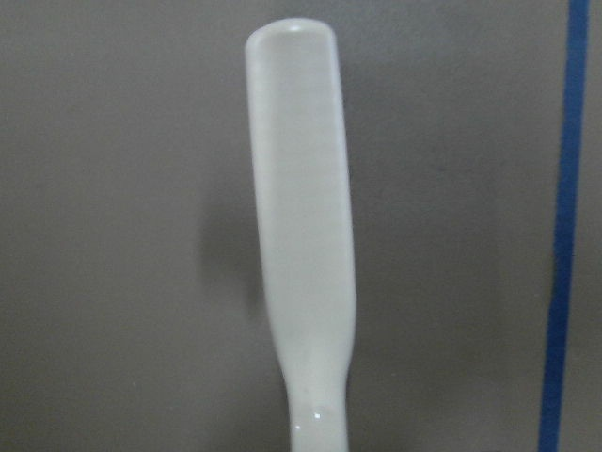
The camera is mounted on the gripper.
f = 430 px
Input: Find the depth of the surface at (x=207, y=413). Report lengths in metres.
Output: Estimated at 0.252 m.
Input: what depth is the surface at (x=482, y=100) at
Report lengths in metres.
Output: It's 0.229 m away.
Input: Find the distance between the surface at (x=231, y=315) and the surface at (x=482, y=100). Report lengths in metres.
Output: Best guess: 0.180 m.
